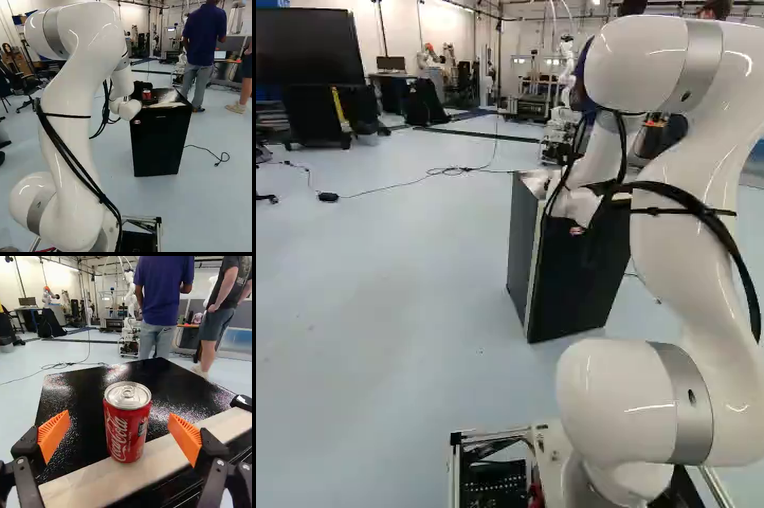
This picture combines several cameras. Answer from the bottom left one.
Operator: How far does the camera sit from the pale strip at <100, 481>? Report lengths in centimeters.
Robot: 15.3
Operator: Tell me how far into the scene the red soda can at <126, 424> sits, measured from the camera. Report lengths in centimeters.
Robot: 13.4
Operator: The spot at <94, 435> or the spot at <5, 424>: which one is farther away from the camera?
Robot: spot at <5, 424>
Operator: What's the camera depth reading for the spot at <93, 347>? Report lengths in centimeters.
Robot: 369.2
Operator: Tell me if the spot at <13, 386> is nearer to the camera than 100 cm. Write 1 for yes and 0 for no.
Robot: 0
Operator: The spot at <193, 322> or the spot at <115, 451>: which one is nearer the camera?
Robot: spot at <115, 451>
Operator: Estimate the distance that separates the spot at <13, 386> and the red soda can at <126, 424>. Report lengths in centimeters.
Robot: 233.9
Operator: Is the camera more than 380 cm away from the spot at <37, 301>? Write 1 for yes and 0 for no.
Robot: 1
